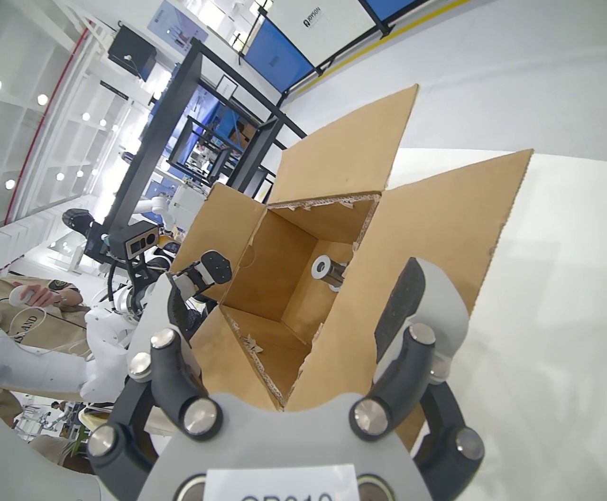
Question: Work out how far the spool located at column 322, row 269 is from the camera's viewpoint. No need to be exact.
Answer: Somewhere near 405 mm.

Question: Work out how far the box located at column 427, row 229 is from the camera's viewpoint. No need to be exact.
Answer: Somewhere near 145 mm.

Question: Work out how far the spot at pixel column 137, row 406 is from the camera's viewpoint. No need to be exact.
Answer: Somewhere near 70 mm.

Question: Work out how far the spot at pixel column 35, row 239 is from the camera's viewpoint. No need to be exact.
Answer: Somewhere near 3972 mm.

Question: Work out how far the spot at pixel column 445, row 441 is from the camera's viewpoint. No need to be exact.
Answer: Somewhere near 61 mm.

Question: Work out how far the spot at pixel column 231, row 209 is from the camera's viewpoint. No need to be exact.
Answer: Somewhere near 487 mm.

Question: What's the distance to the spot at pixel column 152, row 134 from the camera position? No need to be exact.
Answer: I'd estimate 727 mm.

